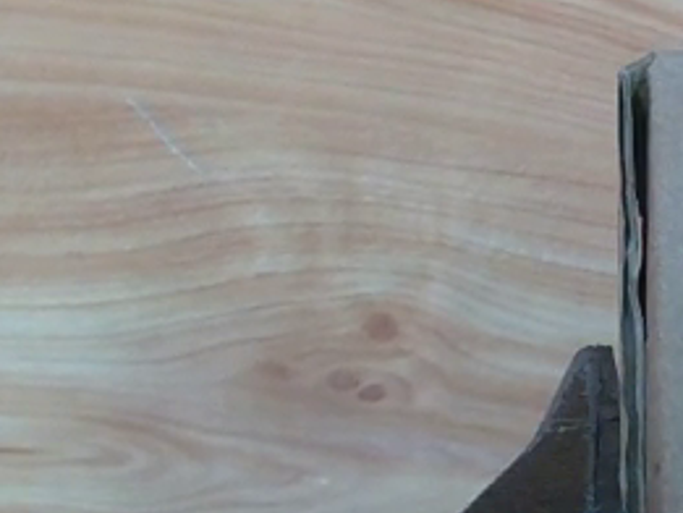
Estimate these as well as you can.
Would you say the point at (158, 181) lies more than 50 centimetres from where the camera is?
no

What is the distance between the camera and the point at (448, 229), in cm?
20.0

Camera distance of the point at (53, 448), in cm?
20.2

